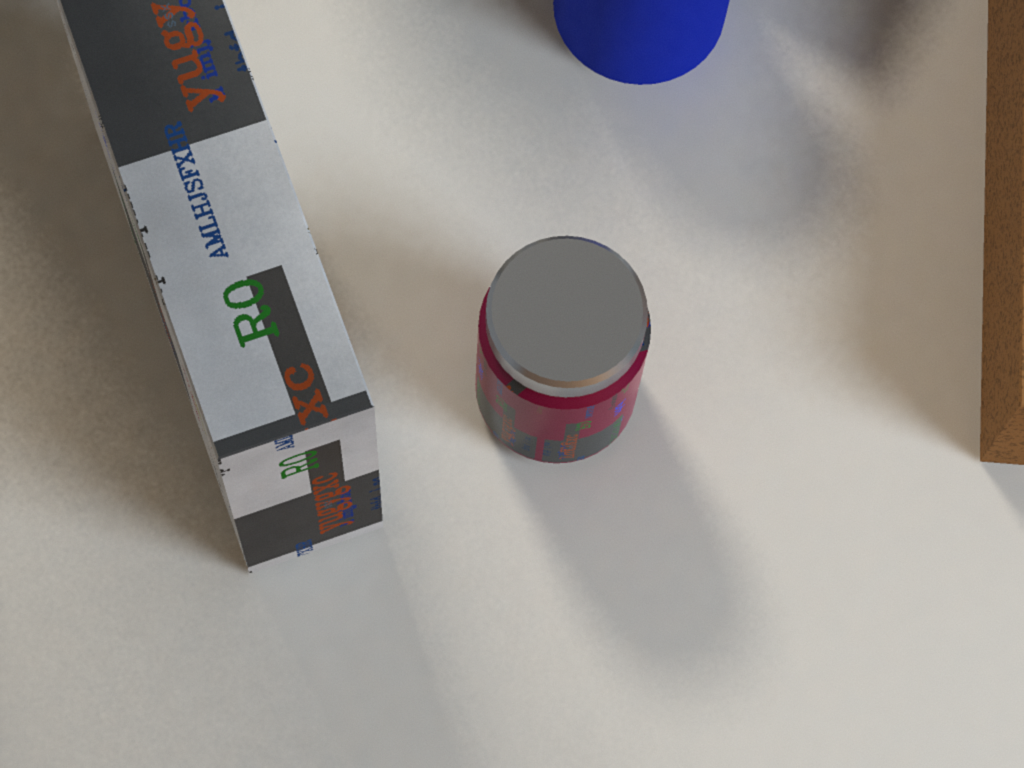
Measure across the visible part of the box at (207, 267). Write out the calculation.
Real span ≈ 5.8 cm
Endpoints: (151, 287), (309, 232)
Span in the image = √((309 − 151)² + (287 − 232)²) = 167 px
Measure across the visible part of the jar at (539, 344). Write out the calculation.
Real span ≈ 6.4 cm
Endpoints: (478, 329), (642, 369)
Span in the image = √((642 − 478)² + (369 − 329)²) = 169 px
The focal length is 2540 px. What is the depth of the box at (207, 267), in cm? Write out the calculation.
Distance from the camera = focal length × real span ÷ span in the image = 2540 × 5.8 ÷ 167 = 88.2 cm
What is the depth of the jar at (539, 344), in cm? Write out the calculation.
Distance from the camera = focal length × real span ÷ span in the image = 2540 × 6.4 ÷ 169 = 96.2 cm
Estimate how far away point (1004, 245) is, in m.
1.028
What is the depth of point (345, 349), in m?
0.880
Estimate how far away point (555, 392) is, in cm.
95.3
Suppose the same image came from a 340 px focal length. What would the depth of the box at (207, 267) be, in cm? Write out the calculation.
Distance from the camera = focal length × real span ÷ span in the image = 340 × 5.8 ÷ 167 = 11.8 cm
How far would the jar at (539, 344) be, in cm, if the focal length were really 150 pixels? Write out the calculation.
Distance from the camera = focal length × real span ÷ span in the image = 150 × 6.4 ÷ 169 = 5.7 cm
